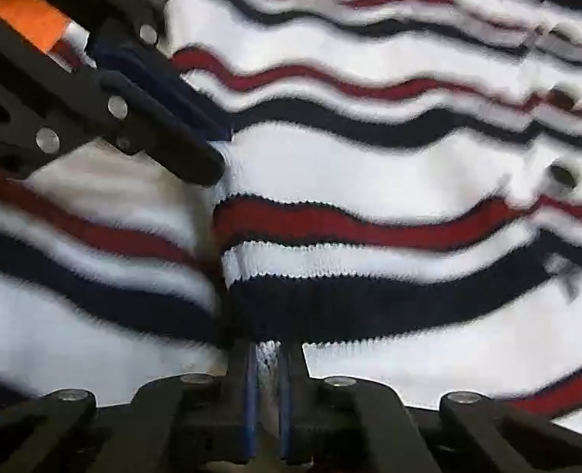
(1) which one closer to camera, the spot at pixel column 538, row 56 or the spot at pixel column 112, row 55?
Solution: the spot at pixel column 112, row 55
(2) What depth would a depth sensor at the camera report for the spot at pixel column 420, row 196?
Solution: ~0.246 meters
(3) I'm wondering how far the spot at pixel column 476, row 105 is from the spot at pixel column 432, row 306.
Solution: ~0.143 meters
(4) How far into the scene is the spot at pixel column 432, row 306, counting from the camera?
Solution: ~0.209 meters
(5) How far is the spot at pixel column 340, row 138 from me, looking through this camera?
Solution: ~0.265 meters
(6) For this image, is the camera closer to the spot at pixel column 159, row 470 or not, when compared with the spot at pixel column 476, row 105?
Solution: yes
